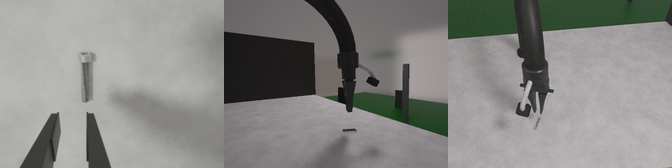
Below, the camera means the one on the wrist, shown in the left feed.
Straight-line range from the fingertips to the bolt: 64 millimetres.
